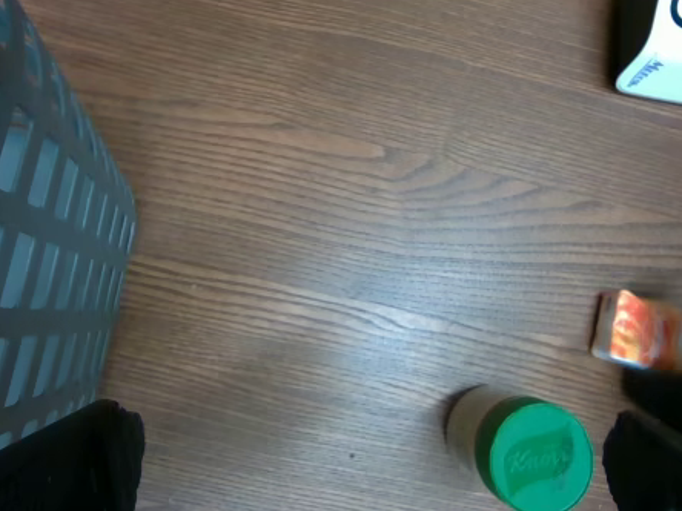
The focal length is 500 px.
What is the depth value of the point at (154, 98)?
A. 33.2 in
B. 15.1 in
B
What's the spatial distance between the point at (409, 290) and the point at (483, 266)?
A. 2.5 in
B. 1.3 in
A
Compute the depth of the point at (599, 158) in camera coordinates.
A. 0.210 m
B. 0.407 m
B
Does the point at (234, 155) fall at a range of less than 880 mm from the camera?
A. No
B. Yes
B
